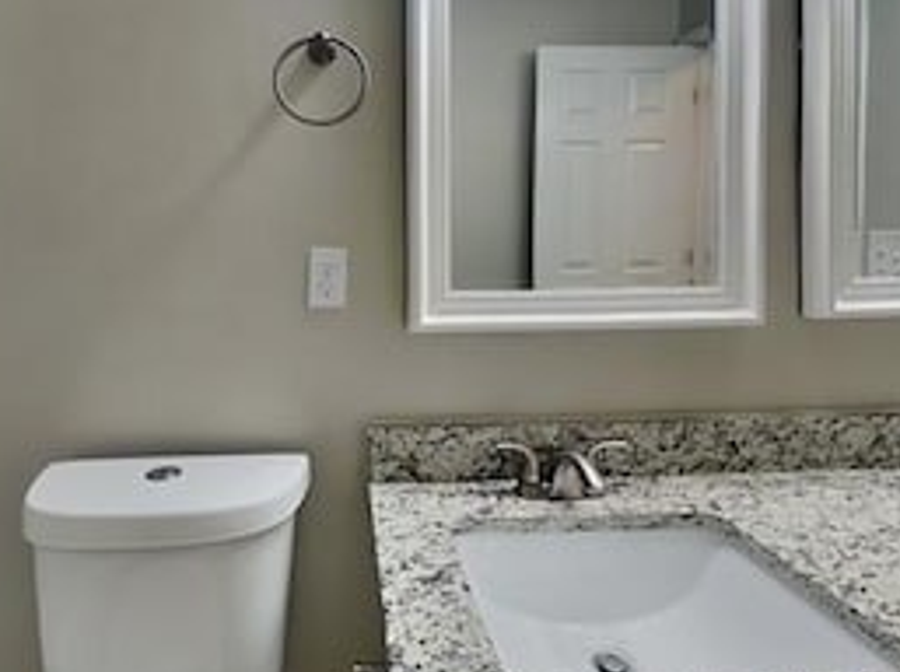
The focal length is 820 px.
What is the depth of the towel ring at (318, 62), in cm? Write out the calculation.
Edge pixels: (269, 79), (372, 79)
Physical size ≈ 17.2 cm
Size in pixels = 372 - 269 = 103 px
Distance = focal length * physical size / size in pixels = 820 * 17.2 / 103 = 136.9 cm
